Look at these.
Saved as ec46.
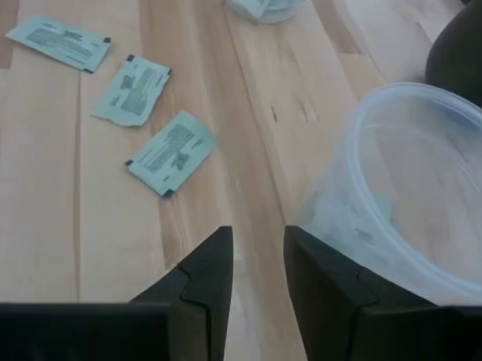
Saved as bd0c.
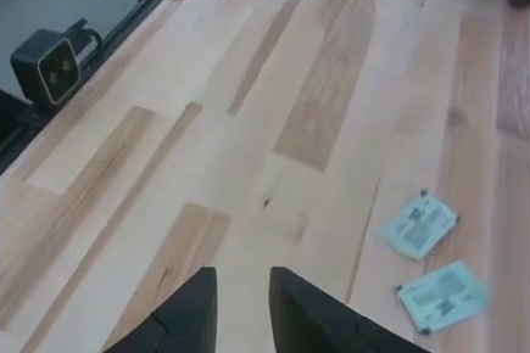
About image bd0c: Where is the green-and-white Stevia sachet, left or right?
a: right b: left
a
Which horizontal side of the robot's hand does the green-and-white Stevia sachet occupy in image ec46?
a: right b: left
b
